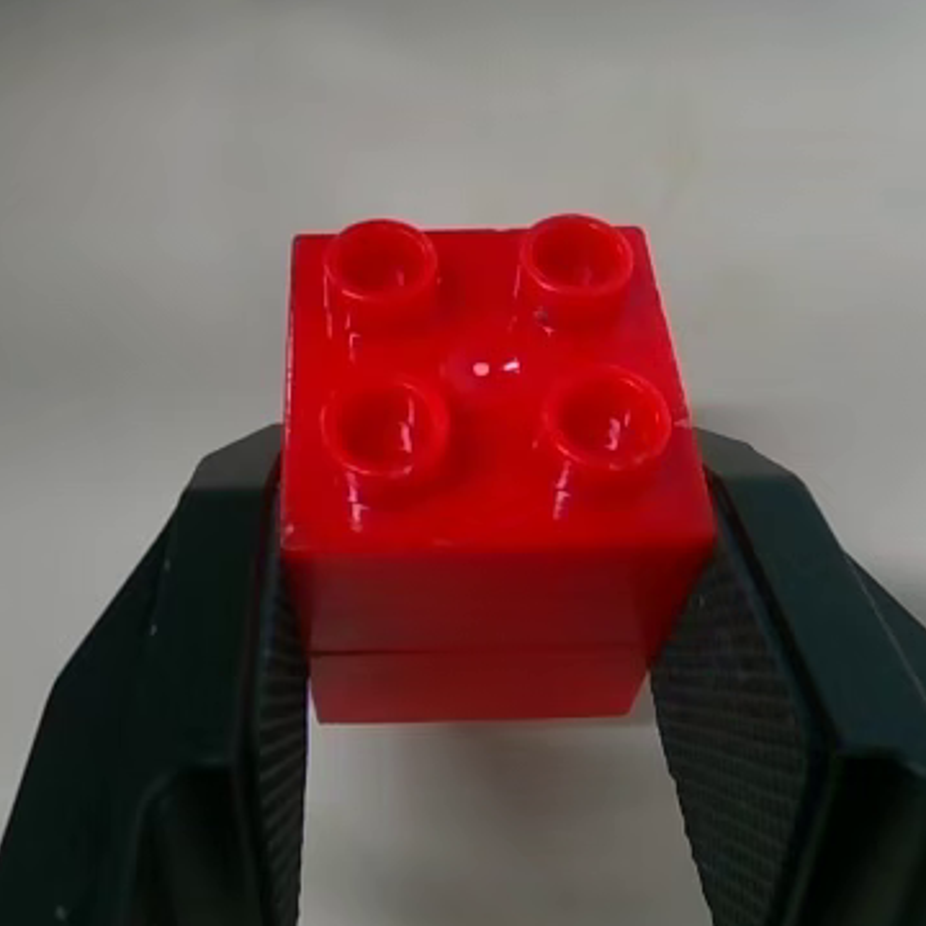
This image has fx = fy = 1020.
A gripper closing on the red cube at pixel (495,495) needs an opening of about 3.0 centimeters.
From where the picture was taken, the red cube at pixel (495,495) is about 7.3 centimeters away.
